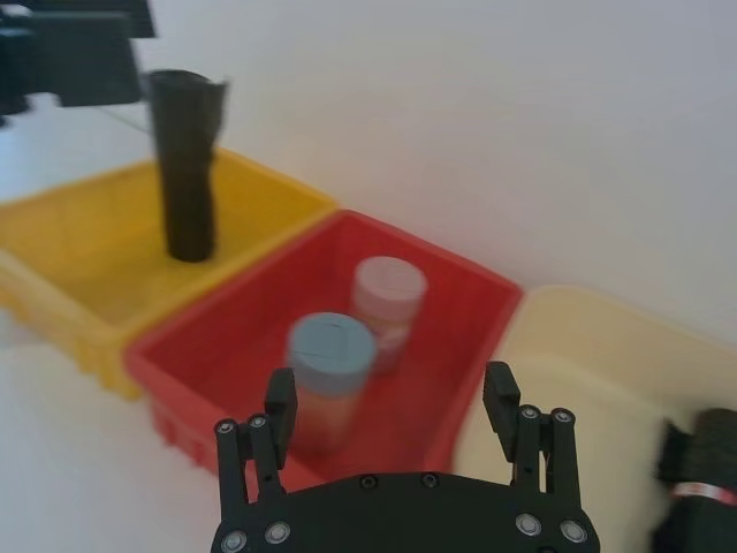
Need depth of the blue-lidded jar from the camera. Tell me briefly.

The blue-lidded jar lies at roughly 0.267 m from the camera.

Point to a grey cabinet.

I'd need a view that shows the grey cabinet, and this one doesn't.

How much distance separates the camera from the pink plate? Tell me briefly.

This photo doesn't show any pink plate.

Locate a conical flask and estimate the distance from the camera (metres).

I can't spot any conical flask.

